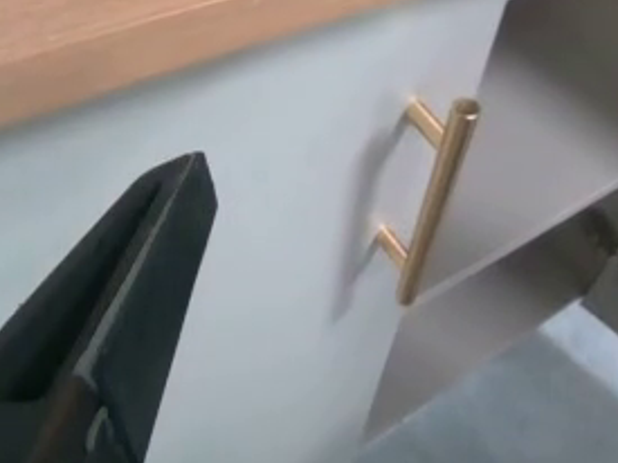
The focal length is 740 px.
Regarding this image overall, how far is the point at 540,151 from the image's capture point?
555 mm

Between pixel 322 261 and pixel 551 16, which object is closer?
pixel 322 261

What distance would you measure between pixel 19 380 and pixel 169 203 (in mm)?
38

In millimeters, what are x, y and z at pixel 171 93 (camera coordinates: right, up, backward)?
(-40, 41, -226)

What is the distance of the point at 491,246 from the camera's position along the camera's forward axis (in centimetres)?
50.6

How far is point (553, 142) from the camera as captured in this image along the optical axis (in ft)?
1.853

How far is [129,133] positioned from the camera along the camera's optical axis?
0.228 m

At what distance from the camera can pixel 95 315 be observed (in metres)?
0.096

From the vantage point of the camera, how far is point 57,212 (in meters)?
0.236

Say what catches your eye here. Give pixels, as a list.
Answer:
- gold handle (437, 198)

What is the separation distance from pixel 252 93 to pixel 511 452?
78.1cm

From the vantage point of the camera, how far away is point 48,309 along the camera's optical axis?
9.6 cm

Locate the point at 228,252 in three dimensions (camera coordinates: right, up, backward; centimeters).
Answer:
(-3.2, -0.9, -31.1)

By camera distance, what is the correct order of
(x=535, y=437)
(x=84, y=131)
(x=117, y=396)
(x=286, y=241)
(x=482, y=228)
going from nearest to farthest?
1. (x=117, y=396)
2. (x=84, y=131)
3. (x=286, y=241)
4. (x=482, y=228)
5. (x=535, y=437)

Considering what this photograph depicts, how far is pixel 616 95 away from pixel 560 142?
9.5 centimetres

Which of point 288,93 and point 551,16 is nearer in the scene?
point 288,93

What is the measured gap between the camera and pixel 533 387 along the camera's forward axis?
0.948 meters
